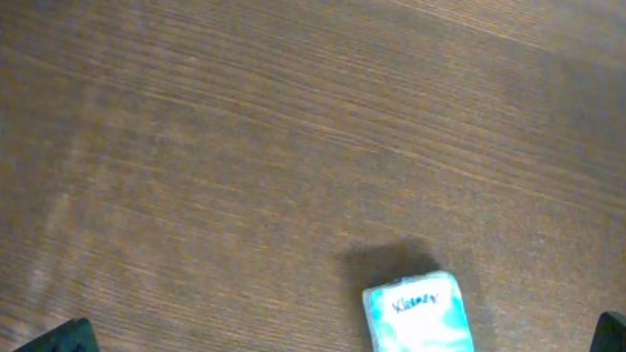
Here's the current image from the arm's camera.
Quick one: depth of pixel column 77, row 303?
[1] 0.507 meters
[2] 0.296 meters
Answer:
2
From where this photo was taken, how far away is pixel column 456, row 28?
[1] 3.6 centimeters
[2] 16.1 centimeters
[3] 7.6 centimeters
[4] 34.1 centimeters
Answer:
4
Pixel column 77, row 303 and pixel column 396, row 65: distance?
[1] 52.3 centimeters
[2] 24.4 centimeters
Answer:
2
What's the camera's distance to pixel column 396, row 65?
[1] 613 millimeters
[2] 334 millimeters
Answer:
2
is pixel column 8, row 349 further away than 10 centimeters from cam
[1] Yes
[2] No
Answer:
1
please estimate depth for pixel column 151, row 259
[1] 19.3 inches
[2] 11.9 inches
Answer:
2
